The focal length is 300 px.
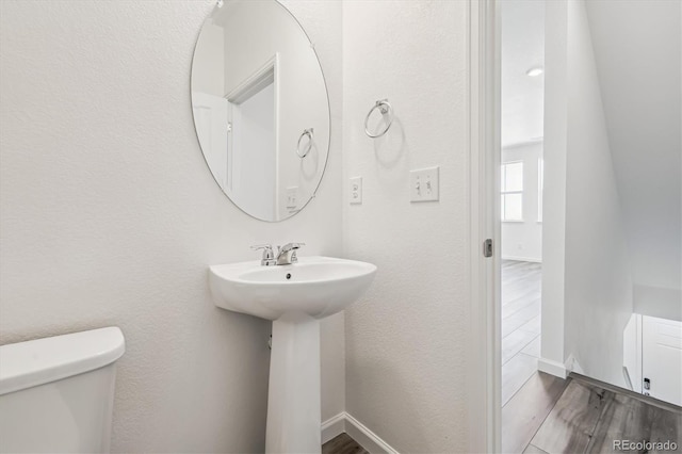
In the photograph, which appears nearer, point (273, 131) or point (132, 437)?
point (132, 437)

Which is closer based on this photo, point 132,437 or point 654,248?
point 132,437

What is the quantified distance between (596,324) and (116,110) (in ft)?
10.8

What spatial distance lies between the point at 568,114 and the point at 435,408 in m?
1.81

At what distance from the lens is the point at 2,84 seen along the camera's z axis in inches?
29.2

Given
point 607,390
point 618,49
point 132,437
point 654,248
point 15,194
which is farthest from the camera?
point 654,248

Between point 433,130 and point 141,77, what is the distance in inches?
37.5

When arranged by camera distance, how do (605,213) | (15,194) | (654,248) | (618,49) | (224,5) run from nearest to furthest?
(15,194) → (224,5) → (618,49) → (605,213) → (654,248)

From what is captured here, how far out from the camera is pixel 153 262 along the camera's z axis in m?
0.95

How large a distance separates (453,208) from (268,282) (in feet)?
2.11

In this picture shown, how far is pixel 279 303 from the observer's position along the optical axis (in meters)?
0.85

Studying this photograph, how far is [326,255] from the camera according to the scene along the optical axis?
138cm

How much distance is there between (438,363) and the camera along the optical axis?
42.1 inches

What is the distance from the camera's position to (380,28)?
1.26 m

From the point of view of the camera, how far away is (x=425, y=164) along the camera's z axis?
1.10 meters

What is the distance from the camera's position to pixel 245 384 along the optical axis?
1.14 m

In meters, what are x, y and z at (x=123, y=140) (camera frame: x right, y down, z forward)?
(-0.64, -0.26, 0.90)

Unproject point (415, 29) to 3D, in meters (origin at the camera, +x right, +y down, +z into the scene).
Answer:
(0.27, -0.73, 1.13)

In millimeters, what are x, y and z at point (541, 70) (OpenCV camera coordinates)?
(2051, -1594, 3113)

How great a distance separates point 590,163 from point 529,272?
3.52 meters

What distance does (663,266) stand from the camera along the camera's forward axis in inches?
129

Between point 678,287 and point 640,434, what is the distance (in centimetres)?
297

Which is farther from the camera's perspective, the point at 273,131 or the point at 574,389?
the point at 574,389
